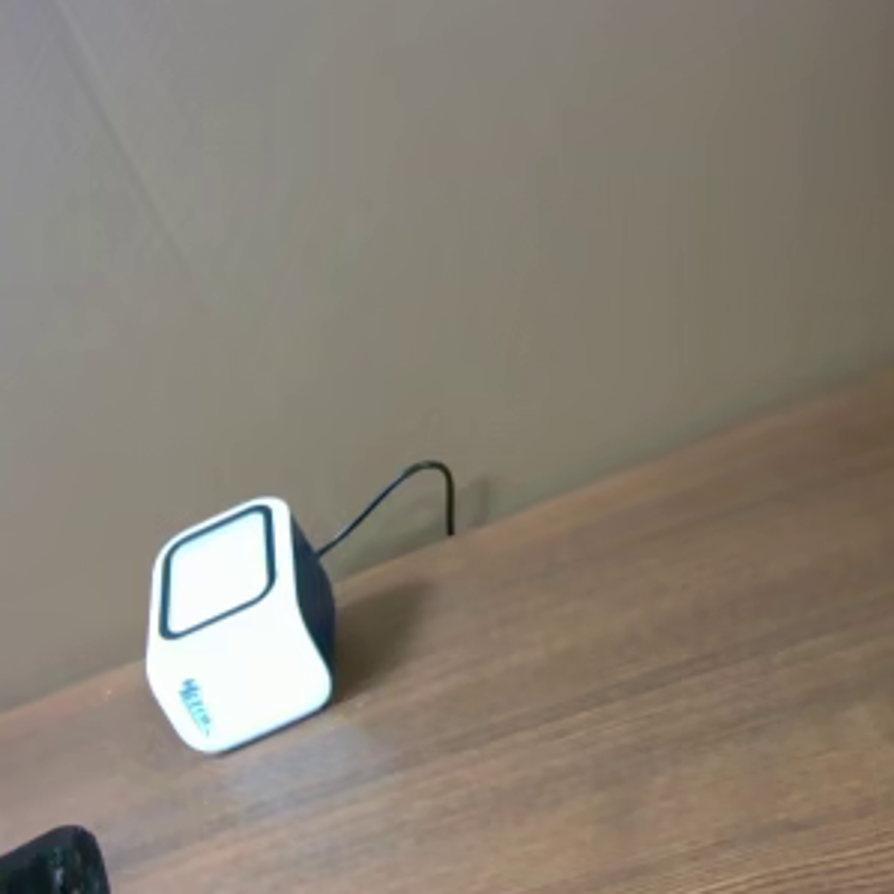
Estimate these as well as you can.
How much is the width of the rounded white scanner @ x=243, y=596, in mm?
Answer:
103
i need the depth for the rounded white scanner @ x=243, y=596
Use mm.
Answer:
520
